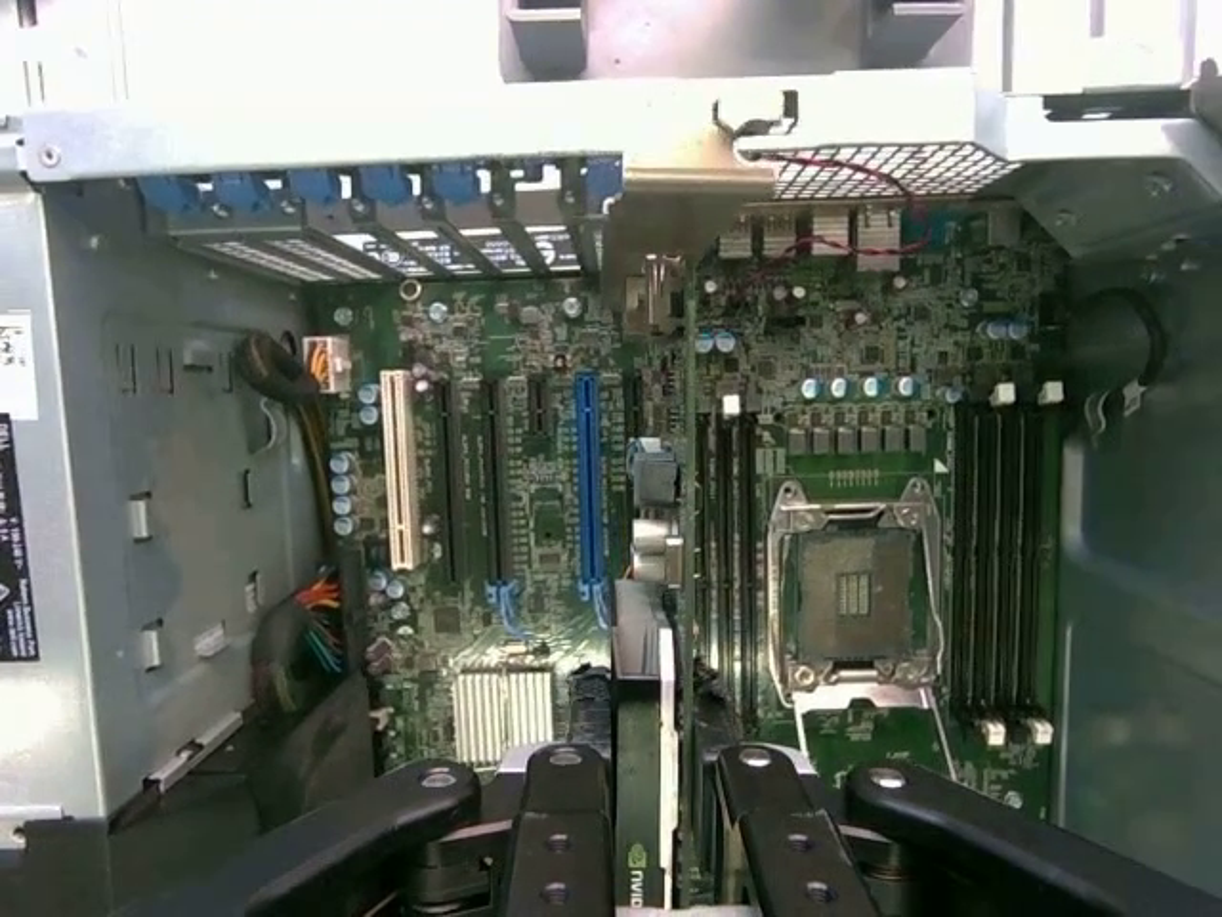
After the wrist spins the camera 360 degrees about its viewing axis, where does the CPU socket appear, left or right?
Right
Suppose the CPU socket gets flicked horizontally so it leaves the picture as soon as possible. Does it go right or left?
Right
